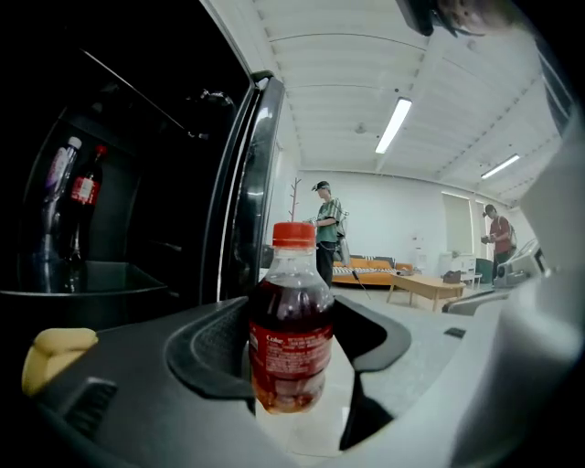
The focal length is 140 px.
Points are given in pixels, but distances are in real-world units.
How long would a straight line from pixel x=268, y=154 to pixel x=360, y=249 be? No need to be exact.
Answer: around 320 cm
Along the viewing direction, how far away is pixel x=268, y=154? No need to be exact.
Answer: around 21 cm
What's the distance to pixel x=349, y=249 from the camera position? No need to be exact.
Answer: around 297 cm
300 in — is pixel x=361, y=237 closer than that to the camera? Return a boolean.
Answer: true
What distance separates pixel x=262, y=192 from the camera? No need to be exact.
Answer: around 20 cm
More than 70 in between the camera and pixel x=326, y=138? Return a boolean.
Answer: true
